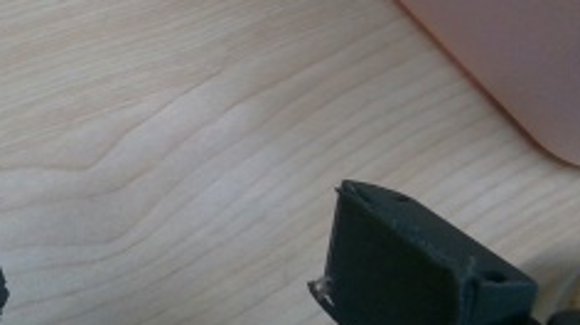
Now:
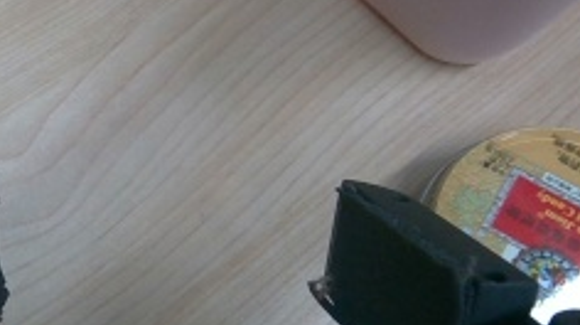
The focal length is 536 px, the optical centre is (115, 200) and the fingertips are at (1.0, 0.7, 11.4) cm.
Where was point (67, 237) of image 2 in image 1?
[125, 270]
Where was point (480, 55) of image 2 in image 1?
out of view
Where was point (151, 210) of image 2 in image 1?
[227, 258]
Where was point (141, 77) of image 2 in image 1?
[233, 115]
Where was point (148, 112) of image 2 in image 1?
[237, 151]
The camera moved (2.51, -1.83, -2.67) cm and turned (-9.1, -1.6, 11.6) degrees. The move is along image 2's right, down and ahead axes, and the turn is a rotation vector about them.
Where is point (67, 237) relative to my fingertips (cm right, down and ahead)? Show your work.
Same point in image 1: (125, 270)
Lens distortion: small
Corrected for the turn = (125, 270) rotated by (9.1, 1.6, -11.6) degrees = (145, 180)
Shift in x = 145 - 67 = 78 px
Pixels from centre = 145 - 115 = 30 px
Depth = (focal length * move right - pixels from centre * move ahead) / shift = (536 * 2.51 - 30 * (-2.67)) / 78 = (1345.36 - (-80.1)) / 78 = 1425.46 / 78 = 18.3 cm
Right of the camera = (x - centre x) * depth / focal length = (67 - 115) * 18.3 / 536 = -1.6 cm
Down from the camera = (y - centre y) * depth / focal length = (237 - 200) * 18.3 / 536 = 1.3 cm
From the fingertips = (right, down, depth) - fingertips = (-1.6, 1.3, 18.3) - (1.0, 0.7, 11.4) = (-2.6, 0.6, 6.9) cm
Between the fingers? no
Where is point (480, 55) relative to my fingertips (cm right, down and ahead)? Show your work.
Same point in image 1: out of view, so can't triangulate
Estimated depth: about 17.7 cm
Right of the camera = (x - centre x) * depth / focal length = (480 - 115) * 17.7 / 536 = 12.1 cm
Down from the camera = (y - centre y) * depth / focal length = (55 - 200) * 17.7 / 536 = -4.8 cm
From the fingertips = (right, down, depth) - fingertips = (12.1, -4.8, 17.7) - (1.0, 0.7, 11.4) = (11.1, -5.5, 6.3) cm
Between the fingers? no
